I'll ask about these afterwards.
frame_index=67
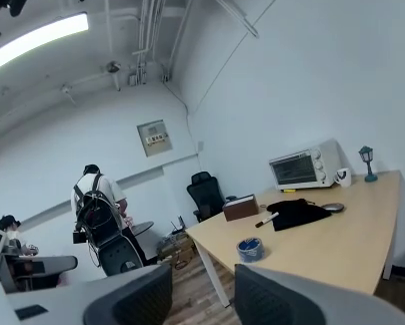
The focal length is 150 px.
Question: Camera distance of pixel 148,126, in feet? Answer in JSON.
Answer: {"answer_ft": 8.3}

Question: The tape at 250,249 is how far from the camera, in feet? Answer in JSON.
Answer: {"answer_ft": 1.3}

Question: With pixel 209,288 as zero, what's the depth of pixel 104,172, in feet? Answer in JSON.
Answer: {"answer_ft": 3.1}

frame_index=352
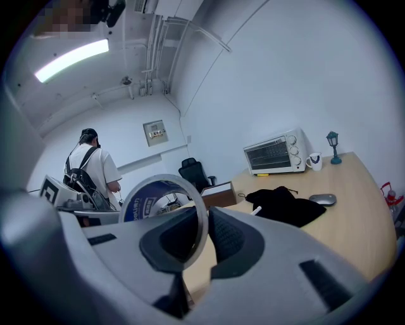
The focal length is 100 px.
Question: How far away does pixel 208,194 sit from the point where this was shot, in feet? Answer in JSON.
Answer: {"answer_ft": 1.7}

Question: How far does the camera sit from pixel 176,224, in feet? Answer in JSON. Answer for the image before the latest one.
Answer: {"answer_ft": 7.7}

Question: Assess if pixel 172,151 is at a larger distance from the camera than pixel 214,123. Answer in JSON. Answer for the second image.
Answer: {"answer": true}

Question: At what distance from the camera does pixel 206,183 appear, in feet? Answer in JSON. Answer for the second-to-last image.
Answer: {"answer_ft": 8.0}

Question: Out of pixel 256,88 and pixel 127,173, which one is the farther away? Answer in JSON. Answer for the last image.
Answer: {"answer": "pixel 127,173"}

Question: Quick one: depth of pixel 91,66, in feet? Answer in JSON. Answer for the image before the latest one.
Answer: {"answer_ft": 6.1}

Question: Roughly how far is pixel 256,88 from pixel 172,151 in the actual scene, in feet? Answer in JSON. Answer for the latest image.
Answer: {"answer_ft": 6.4}

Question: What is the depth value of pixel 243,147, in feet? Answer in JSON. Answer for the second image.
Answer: {"answer_ft": 2.4}

